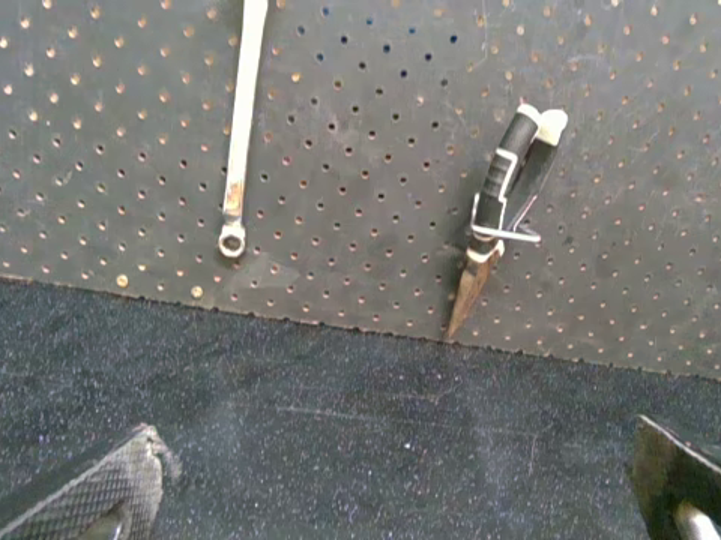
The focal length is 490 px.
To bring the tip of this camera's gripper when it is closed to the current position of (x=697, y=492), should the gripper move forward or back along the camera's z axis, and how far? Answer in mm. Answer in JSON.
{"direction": "back", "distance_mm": 28}

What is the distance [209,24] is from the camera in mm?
297

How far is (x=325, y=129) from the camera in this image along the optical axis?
0.320 m

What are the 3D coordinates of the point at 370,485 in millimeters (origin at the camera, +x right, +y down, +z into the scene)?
(6, 119, 267)

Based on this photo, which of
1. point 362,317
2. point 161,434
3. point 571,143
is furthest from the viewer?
point 362,317

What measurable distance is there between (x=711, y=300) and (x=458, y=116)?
9.51 inches

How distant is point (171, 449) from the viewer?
267 mm

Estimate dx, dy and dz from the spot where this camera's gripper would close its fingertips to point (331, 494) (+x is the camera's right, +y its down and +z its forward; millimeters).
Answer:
(-20, 84, 163)

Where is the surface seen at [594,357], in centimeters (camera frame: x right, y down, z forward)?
(18.5, 6.9, 37.5)

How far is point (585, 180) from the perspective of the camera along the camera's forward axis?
1.067 ft

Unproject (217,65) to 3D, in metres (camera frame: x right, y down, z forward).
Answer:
(-0.088, -0.127, 0.305)

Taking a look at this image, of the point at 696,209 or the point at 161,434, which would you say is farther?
the point at 696,209

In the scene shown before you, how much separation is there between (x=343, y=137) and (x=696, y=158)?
23.9 cm

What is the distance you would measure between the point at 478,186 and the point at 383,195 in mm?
66

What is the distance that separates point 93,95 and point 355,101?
0.165 m

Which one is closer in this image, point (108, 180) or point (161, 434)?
point (161, 434)

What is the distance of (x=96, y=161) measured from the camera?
329 mm

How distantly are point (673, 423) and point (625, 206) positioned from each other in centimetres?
16.7

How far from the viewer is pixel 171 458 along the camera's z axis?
0.261m

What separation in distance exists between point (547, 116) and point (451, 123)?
0.197ft

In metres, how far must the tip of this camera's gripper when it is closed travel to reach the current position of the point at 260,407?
0.220

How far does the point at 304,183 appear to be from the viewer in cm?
33.5

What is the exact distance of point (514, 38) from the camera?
11.58 inches

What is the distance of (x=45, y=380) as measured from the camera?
11.52 inches

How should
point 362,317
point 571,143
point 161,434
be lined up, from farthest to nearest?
point 362,317 > point 571,143 > point 161,434

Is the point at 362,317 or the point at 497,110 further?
the point at 362,317

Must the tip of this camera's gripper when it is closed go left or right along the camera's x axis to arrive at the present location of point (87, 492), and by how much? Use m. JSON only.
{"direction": "left", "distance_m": 0.049}
